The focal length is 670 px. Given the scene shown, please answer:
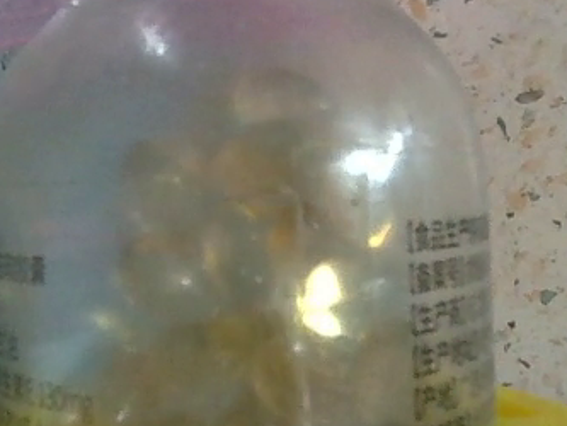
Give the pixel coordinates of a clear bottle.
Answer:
(235, 12)

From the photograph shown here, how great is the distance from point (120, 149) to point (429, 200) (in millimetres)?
26

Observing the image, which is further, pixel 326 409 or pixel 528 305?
pixel 528 305

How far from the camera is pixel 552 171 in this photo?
0.107m

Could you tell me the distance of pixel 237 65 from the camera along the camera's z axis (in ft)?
0.170

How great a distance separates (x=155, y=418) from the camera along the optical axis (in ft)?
0.161

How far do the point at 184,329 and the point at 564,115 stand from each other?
0.077 metres

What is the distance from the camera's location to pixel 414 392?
5.3 centimetres

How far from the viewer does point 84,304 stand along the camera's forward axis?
0.166 ft

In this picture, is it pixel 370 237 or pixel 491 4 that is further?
pixel 491 4

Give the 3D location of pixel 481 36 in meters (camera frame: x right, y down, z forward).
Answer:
(0.030, -0.027, 0.101)

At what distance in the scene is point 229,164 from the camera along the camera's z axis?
5.0 centimetres

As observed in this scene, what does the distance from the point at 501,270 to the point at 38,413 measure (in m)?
0.086

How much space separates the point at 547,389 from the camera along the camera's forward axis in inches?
4.88

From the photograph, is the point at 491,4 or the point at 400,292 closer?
the point at 400,292

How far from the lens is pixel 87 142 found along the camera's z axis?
0.052 meters

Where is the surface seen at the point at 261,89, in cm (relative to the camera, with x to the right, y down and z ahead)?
(-0.2, -1.0, 5.1)
